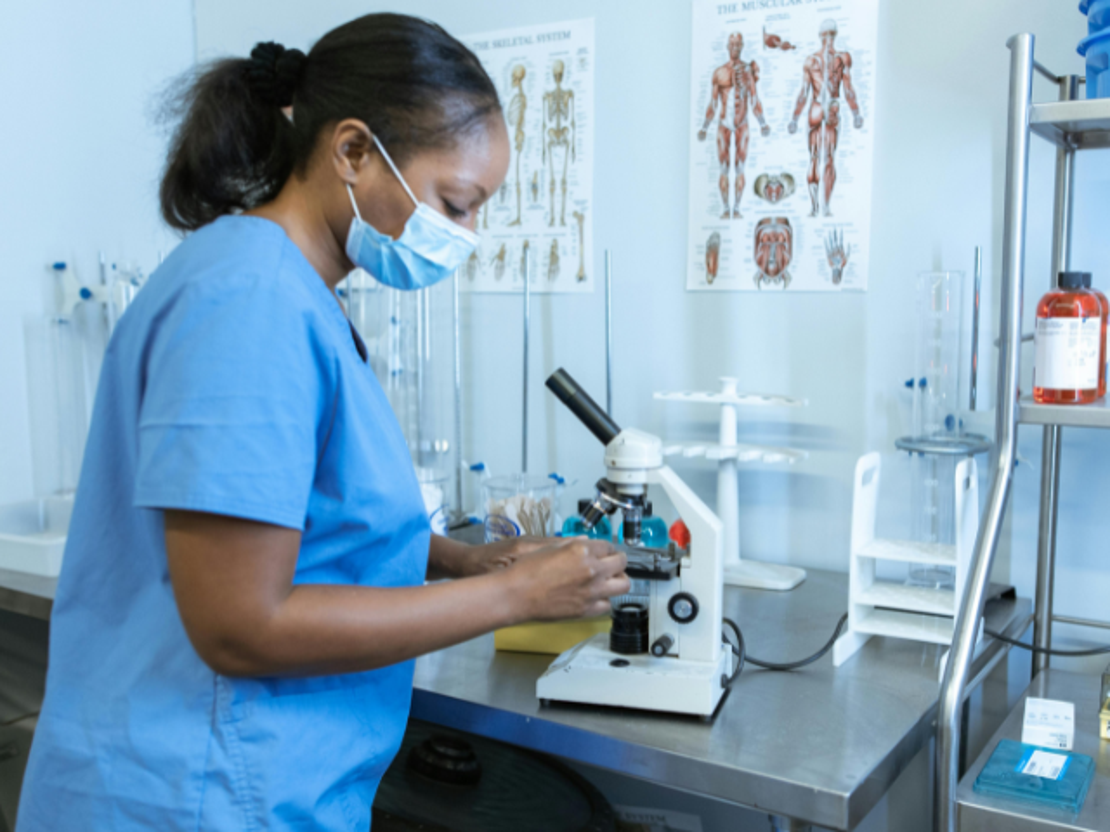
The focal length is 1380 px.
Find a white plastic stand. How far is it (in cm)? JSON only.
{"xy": [899, 597], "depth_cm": 163.5}
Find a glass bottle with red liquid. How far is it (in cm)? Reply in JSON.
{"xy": [1069, 344], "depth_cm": 145.4}
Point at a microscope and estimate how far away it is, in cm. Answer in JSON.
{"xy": [661, 588], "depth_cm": 147.8}
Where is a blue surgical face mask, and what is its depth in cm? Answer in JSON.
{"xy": [413, 245], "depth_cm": 134.4}
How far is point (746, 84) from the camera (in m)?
1.97
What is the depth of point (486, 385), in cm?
230.0
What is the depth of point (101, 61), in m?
2.43
